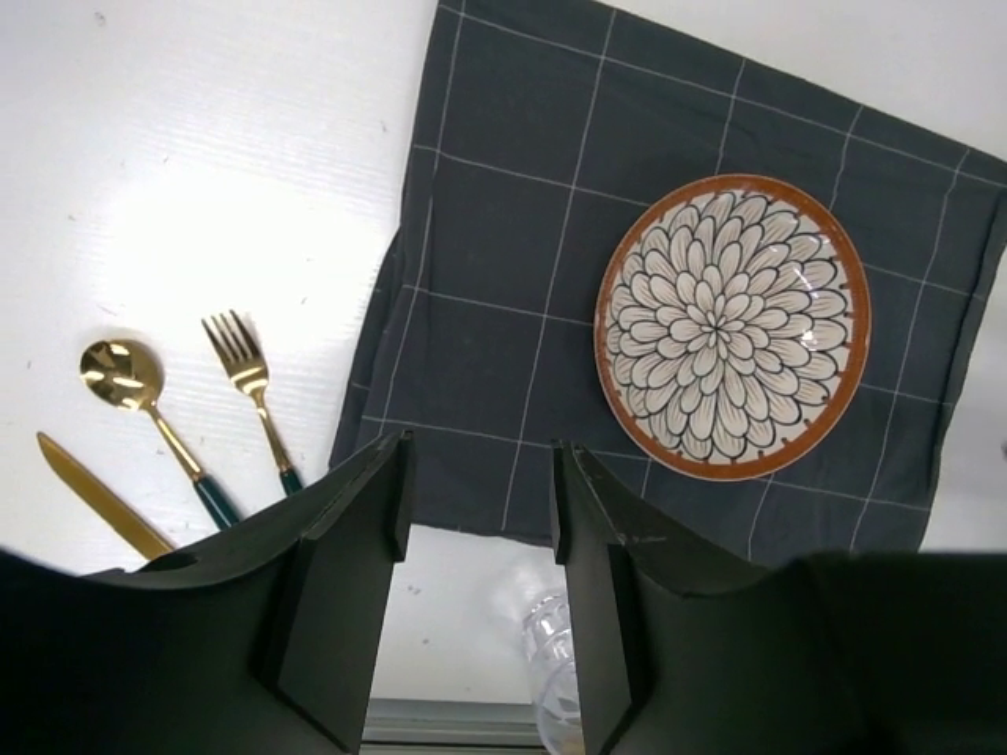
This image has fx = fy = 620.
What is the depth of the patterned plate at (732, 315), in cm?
41.7
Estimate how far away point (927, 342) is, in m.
0.482
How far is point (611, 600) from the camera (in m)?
0.076
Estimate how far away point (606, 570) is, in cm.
8.0
